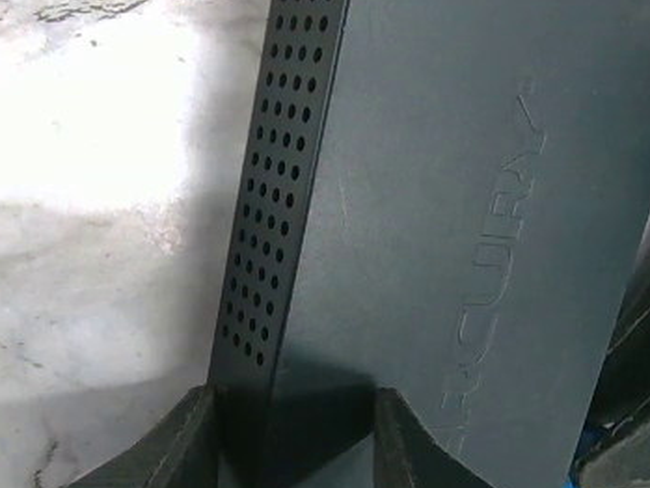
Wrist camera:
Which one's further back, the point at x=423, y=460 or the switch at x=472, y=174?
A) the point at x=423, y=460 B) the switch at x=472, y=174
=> B) the switch at x=472, y=174
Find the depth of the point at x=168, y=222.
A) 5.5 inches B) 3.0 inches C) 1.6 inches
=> A) 5.5 inches
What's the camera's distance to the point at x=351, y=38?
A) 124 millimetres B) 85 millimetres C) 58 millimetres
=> A) 124 millimetres
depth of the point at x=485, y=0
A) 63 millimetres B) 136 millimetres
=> B) 136 millimetres
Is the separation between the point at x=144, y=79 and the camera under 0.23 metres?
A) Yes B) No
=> A) Yes
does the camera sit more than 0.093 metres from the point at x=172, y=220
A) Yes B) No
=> A) Yes
